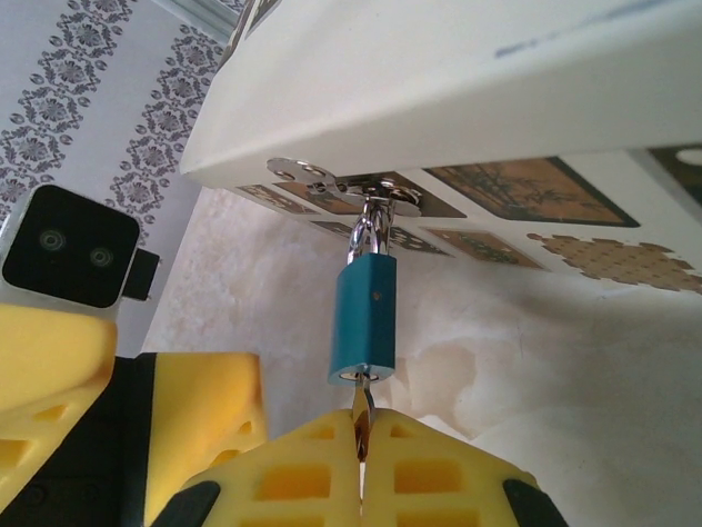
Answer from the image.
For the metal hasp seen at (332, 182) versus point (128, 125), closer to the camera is the metal hasp seen at (332, 182).
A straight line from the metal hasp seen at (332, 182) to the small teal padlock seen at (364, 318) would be four centimetres long.
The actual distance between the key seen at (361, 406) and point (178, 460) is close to eight centimetres.
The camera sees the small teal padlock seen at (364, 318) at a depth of nine centimetres.
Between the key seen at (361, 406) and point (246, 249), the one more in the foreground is the key seen at (361, 406).
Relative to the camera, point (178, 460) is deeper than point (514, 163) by seven centimetres.
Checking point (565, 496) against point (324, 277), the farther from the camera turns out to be point (324, 277).
